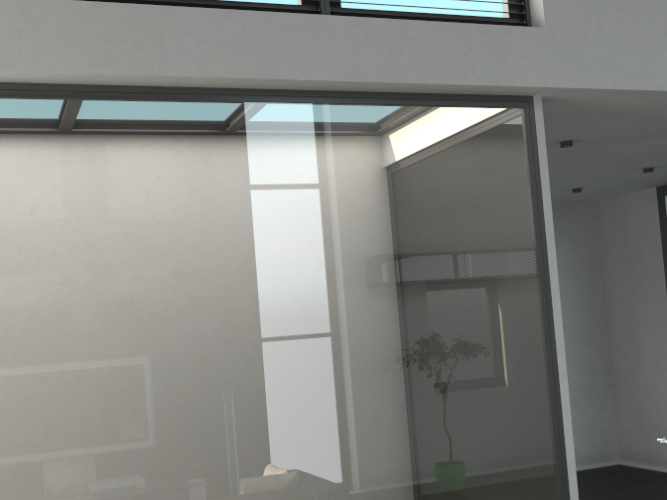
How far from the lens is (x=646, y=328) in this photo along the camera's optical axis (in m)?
8.57

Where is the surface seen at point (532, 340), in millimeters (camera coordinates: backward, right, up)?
(-4375, 987, -452)

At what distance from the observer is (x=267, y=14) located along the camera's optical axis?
3879mm

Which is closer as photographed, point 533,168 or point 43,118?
point 43,118

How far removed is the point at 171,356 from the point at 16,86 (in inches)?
50.2

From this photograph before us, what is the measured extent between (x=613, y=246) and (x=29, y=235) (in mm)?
6784

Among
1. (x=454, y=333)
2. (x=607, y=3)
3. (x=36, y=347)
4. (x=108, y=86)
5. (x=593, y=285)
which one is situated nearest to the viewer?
(x=36, y=347)

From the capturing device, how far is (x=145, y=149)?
12.4 ft

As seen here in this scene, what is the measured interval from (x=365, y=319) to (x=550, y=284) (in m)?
1.03

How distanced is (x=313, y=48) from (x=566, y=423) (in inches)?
86.8

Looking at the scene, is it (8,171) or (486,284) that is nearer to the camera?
(8,171)

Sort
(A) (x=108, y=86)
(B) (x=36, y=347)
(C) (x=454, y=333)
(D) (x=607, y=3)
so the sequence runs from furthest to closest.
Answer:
1. (D) (x=607, y=3)
2. (C) (x=454, y=333)
3. (A) (x=108, y=86)
4. (B) (x=36, y=347)

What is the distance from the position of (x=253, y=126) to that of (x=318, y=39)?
1.58 ft

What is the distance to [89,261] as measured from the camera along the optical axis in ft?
11.9

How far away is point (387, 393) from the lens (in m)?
4.05

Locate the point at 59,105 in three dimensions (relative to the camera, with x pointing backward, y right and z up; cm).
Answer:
(-366, -114, 60)

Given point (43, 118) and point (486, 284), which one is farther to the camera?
point (486, 284)

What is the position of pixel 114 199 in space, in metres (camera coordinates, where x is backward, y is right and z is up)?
(-3.69, -0.92, 0.21)

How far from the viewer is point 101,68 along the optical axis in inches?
141

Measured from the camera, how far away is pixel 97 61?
358cm

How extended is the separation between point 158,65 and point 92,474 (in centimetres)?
170

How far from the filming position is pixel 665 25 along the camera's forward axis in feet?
15.4

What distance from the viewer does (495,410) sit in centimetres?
425
